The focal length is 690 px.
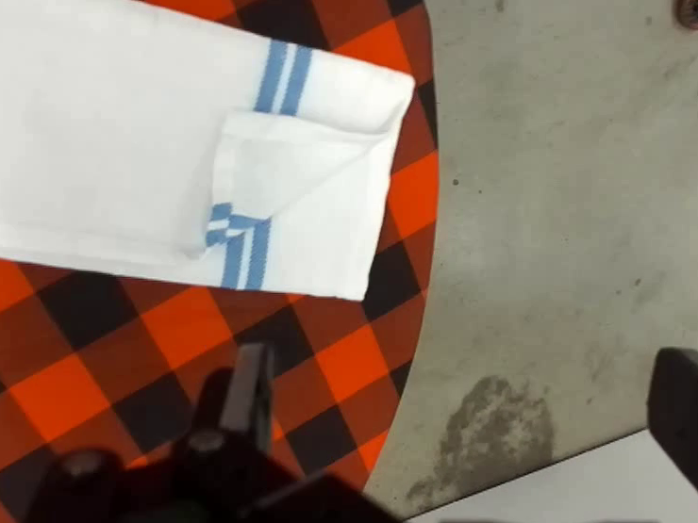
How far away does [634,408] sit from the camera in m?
1.65

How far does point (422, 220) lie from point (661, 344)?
1.38 metres

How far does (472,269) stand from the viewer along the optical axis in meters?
1.37

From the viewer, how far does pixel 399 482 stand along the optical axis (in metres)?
1.45

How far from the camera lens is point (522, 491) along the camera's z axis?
1523 millimetres

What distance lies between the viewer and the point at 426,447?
1.45 metres

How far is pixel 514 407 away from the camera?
150.7cm

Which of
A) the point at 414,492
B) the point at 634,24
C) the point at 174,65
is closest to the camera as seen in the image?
the point at 174,65

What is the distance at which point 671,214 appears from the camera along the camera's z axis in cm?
152.0

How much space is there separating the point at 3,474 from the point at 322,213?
236 millimetres

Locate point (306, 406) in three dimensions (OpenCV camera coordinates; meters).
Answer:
(-0.028, 0.095, 0.446)

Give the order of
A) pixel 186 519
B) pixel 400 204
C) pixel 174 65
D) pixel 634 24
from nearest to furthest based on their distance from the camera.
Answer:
1. pixel 186 519
2. pixel 174 65
3. pixel 400 204
4. pixel 634 24

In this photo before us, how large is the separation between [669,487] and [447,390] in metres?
0.52

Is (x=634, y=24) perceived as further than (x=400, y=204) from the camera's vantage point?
Yes

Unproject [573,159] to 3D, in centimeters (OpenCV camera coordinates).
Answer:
(43.8, -19.9, 138.2)

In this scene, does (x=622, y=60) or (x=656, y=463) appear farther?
(x=656, y=463)

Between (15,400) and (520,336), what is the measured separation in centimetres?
121.5

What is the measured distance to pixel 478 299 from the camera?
139.5 centimetres

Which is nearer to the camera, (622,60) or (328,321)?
(328,321)

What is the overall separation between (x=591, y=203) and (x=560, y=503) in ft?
2.10

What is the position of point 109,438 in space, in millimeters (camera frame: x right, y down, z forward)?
(-142, 105, 403)

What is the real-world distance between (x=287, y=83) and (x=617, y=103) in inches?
46.04

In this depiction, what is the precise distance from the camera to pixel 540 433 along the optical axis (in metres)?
1.56
